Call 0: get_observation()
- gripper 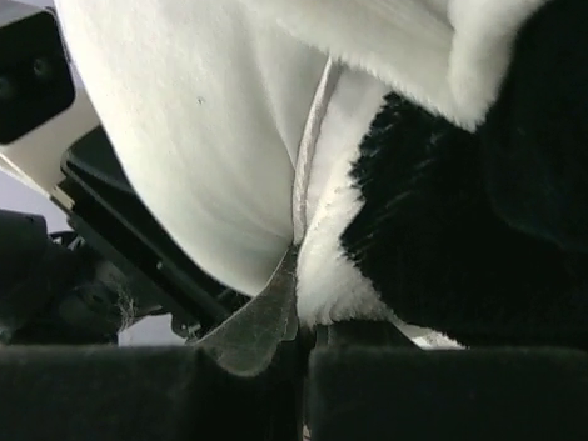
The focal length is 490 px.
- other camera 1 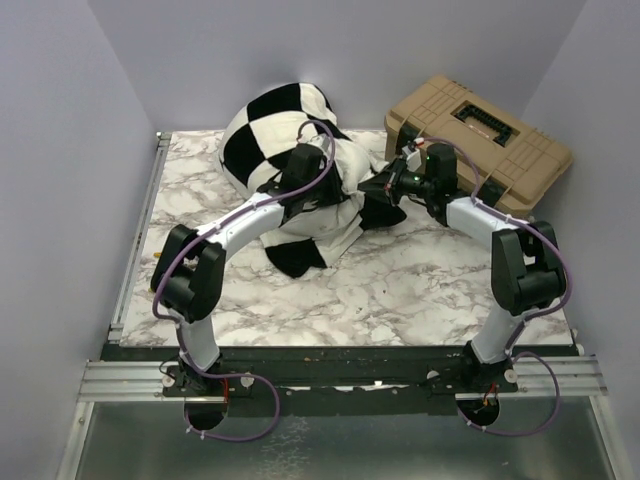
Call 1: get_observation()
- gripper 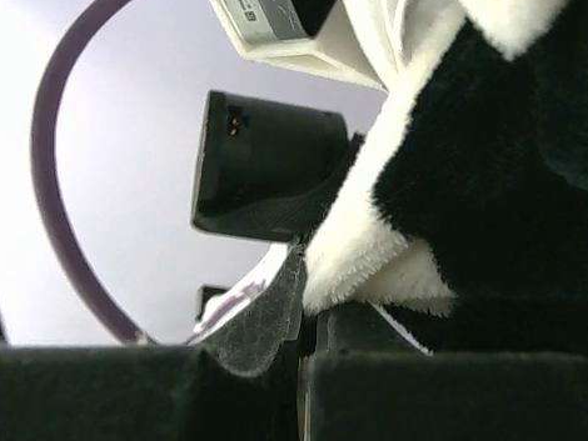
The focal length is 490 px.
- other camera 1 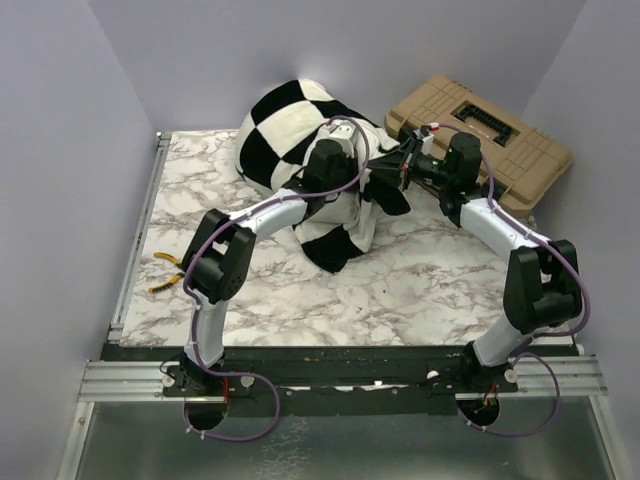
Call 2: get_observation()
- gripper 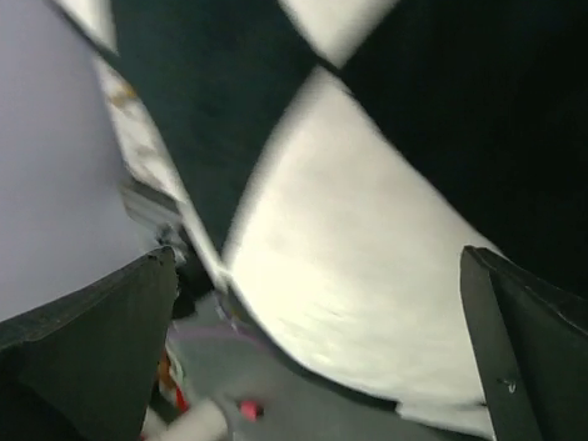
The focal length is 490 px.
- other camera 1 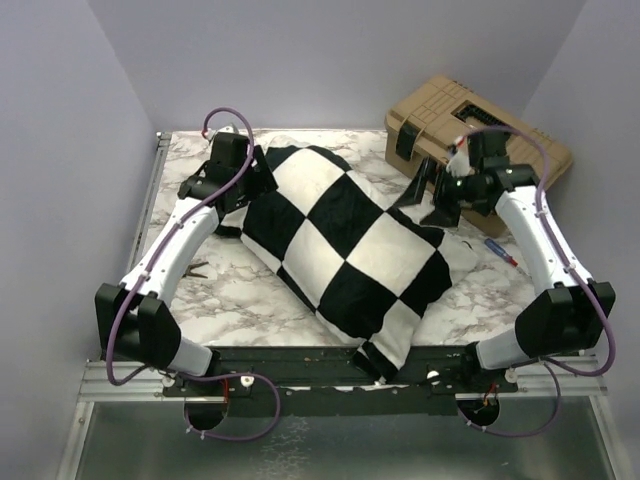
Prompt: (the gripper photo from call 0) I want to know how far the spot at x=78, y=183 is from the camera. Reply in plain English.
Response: Estimated at 18.6 centimetres.

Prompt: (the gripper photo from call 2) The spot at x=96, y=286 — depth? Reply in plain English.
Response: Looks like 11.5 centimetres.

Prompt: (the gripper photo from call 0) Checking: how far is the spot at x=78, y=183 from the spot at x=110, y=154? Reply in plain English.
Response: Roughly 1.8 centimetres.

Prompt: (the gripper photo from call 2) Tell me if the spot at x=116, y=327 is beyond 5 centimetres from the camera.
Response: yes

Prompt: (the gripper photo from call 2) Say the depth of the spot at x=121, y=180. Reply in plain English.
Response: About 89.6 centimetres from the camera.

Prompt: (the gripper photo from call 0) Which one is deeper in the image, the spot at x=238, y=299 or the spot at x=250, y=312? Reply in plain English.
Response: The spot at x=238, y=299 is farther.

